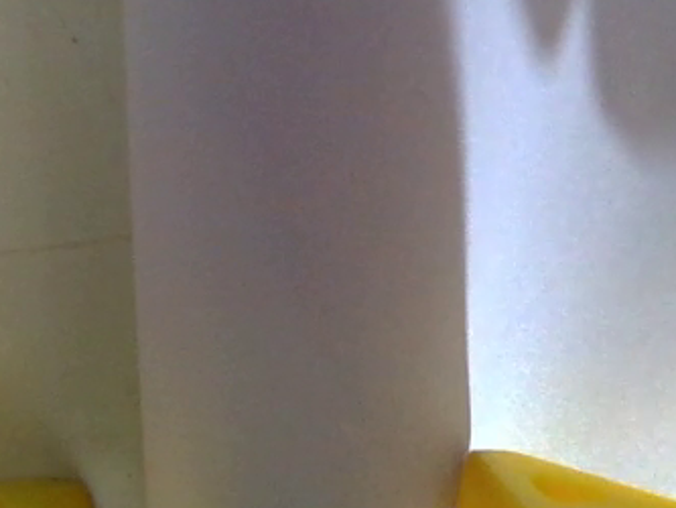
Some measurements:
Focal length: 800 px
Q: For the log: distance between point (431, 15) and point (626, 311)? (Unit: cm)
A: 4.2 cm.
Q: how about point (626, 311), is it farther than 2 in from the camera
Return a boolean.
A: True
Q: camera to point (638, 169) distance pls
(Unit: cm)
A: 8.5 cm.
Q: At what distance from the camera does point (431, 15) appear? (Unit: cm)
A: 7.1 cm.
